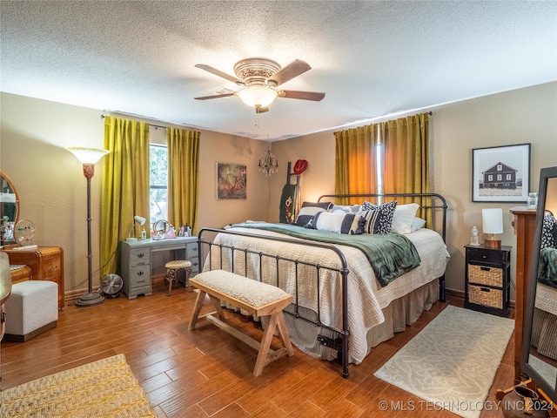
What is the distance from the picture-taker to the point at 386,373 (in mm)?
1975

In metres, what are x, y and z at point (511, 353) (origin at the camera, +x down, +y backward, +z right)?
(1.13, -2.19, 1.82)

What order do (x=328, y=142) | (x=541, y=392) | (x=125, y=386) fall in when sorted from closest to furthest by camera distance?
(x=541, y=392) → (x=125, y=386) → (x=328, y=142)

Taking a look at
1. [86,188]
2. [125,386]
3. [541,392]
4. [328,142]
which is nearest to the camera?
[541,392]

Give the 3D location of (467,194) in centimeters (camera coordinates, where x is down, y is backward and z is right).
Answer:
(-17, -337, 227)

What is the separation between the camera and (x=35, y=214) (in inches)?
128

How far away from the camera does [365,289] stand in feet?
6.61

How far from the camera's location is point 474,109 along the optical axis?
129 inches

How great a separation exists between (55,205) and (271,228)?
8.65 ft

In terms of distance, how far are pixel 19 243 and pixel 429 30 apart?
14.2ft

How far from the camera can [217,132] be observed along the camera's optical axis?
4.85m

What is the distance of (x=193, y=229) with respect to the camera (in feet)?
14.8

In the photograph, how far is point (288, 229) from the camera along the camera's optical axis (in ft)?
10.4

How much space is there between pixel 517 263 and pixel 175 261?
366 cm

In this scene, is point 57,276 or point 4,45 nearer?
point 4,45

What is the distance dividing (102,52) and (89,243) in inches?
89.2

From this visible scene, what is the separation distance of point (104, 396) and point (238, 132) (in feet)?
13.4

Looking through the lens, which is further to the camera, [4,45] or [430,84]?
[430,84]

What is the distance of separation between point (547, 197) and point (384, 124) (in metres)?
2.81

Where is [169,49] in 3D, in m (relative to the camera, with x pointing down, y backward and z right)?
(-1.21, -2.12, -0.83)

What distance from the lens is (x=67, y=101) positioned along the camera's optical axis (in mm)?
3340

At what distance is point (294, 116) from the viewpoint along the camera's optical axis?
3.93m

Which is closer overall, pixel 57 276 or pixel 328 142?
pixel 57 276
